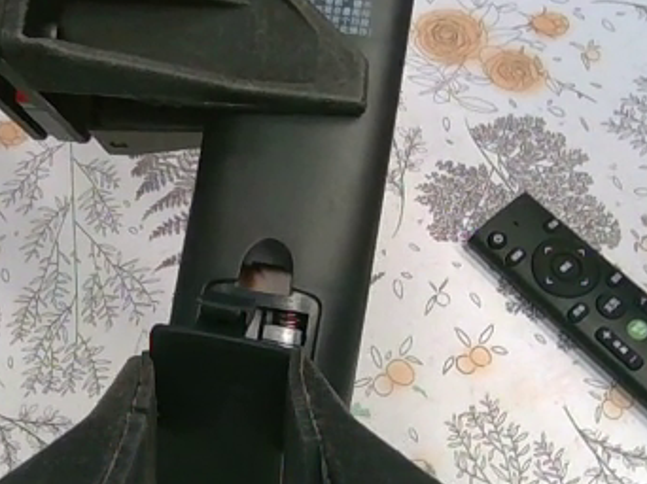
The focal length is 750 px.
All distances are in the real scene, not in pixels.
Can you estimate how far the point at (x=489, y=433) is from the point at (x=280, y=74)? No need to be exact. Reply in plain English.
Close to 21 cm.

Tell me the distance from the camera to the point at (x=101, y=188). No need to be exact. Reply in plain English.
Close to 38 cm.

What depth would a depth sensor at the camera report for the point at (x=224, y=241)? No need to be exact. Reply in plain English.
Roughly 17 cm from the viewpoint.

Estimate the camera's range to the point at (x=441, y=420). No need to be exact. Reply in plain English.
The camera is 33 cm from the point at (x=441, y=420).

